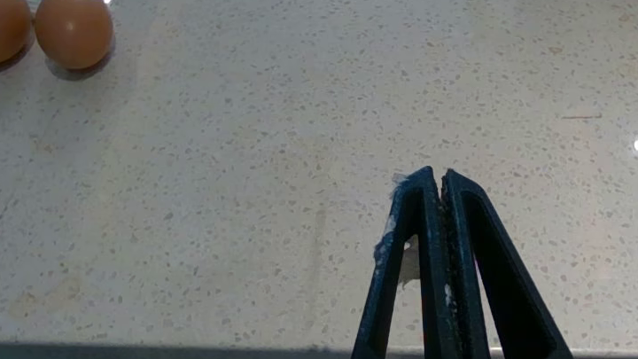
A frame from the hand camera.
What is the direct line distance between the surface at (284, 217) and the surface at (448, 130) in metres? Reply in plain English.
=> The distance is about 0.114 m.
How far away does the surface at (630, 292) sit from the point where this was shot in metres? Reply in plain English.
=> About 0.277 m.
What distance is the surface at (284, 217) from the camera at in metres? Reply in plain English.
=> Looks like 0.324 m.
What's the distance from my viewpoint to the surface at (39, 290) in metres? Reply in plain English.
=> Looks like 0.314 m.
Length of the straight line joining the surface at (16, 326) and the surface at (630, 292) in metres? Reply in plain English.
=> 0.315 m or so.
closest to cam between the surface at (16, 326) and the surface at (463, 43)? Reply in plain English.
=> The surface at (16, 326) is closer to the camera.
how far apart the surface at (245, 247) and the surface at (39, 290)
(Unit: metres) Reply in plain English.
=> It's about 0.108 m.
